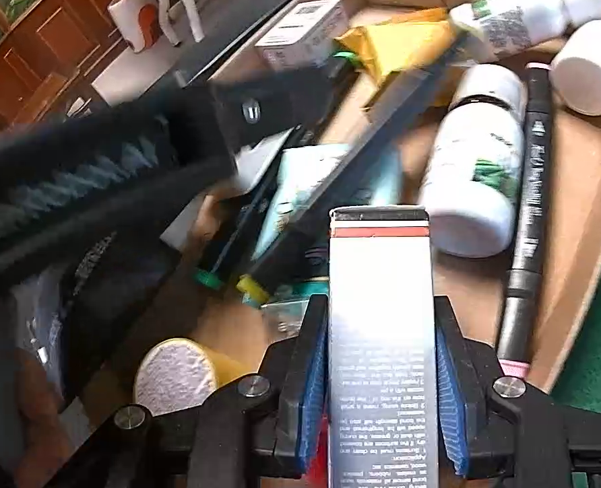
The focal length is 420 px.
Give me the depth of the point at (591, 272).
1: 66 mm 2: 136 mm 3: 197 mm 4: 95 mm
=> 4: 95 mm
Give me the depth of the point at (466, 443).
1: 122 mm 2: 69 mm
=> 2: 69 mm
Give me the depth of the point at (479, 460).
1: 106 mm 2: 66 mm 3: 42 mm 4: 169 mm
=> 2: 66 mm
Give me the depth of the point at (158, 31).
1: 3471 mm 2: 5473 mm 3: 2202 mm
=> 3: 2202 mm
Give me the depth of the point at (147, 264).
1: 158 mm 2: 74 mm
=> 1: 158 mm
